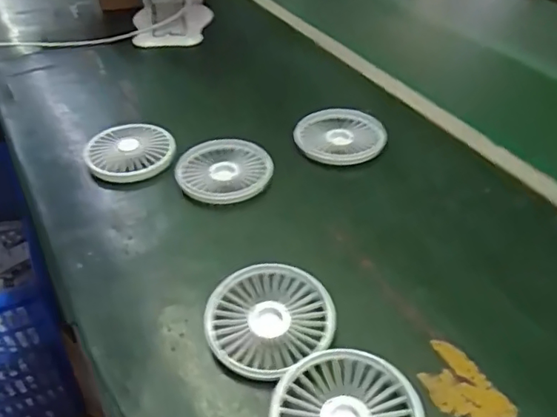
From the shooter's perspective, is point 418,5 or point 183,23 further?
point 418,5

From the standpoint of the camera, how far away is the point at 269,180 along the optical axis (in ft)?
1.662

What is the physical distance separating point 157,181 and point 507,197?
32.0cm

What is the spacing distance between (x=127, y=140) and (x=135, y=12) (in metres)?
0.377

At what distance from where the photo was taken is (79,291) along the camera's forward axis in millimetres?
422

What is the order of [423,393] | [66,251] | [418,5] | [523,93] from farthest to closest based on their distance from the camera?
[418,5]
[523,93]
[66,251]
[423,393]

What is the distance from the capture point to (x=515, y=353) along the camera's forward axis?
1.250 ft

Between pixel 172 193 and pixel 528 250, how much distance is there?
1.024 ft

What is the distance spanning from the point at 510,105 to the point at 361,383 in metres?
0.842

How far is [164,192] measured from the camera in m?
0.513

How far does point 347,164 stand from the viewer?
540 mm

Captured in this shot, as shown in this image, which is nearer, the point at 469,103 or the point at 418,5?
the point at 469,103

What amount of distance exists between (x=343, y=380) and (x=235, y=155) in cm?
26.3

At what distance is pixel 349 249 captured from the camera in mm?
449

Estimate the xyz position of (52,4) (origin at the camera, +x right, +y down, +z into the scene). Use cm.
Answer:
(-34.0, -30.8, 81.1)

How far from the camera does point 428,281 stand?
0.427 meters

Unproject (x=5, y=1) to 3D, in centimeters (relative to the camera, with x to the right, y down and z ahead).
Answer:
(-41.0, -31.2, 80.4)

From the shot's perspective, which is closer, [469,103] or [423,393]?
[423,393]

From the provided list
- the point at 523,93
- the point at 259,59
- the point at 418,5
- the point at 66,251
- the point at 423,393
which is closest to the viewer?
the point at 423,393

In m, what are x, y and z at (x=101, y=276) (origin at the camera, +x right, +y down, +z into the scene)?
(-0.142, 0.055, 0.434)

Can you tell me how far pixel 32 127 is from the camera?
569 millimetres

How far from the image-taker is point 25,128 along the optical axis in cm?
57.1

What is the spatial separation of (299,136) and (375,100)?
13.0 centimetres
